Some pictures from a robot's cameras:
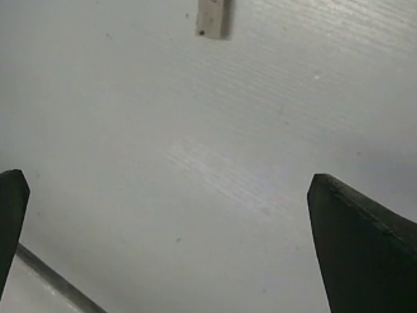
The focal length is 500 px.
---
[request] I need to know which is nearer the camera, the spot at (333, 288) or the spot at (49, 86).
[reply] It's the spot at (333, 288).
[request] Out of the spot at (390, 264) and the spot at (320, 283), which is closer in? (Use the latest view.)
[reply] The spot at (390, 264), by the look of it.
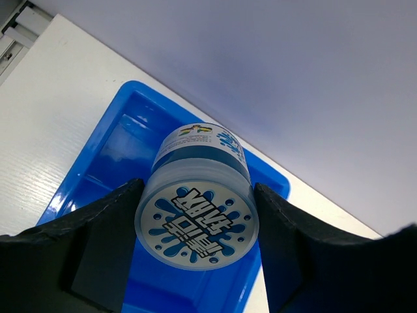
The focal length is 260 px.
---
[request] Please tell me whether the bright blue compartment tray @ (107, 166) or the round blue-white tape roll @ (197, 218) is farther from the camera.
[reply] That's the bright blue compartment tray.
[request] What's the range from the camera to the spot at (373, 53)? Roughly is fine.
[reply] Depth: 15 centimeters.
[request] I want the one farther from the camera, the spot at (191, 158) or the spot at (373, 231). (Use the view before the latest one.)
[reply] Looks like the spot at (191, 158).
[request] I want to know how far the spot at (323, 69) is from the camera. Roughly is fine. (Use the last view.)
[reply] 18 centimeters from the camera.
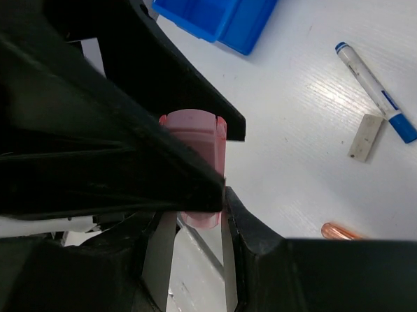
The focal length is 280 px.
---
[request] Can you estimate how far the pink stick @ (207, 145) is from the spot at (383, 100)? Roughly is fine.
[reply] About 29 centimeters, straight-line.
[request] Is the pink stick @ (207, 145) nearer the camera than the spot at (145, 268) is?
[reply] No.
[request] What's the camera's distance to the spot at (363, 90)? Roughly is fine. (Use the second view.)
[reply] Its depth is about 18 centimeters.
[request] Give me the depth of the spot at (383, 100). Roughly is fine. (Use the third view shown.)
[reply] I'd estimate 30 centimeters.
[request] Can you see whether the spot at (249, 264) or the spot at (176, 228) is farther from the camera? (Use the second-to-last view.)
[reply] I think the spot at (249, 264).
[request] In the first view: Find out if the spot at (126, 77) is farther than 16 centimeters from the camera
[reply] Yes.
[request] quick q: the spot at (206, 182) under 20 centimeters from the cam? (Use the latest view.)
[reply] Yes.
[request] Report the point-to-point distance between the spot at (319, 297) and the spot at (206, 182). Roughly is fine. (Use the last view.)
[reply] The distance is about 6 centimeters.
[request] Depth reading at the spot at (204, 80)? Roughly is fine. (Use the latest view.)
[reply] It's about 14 centimeters away.
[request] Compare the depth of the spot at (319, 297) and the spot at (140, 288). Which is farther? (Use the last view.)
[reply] the spot at (140, 288)
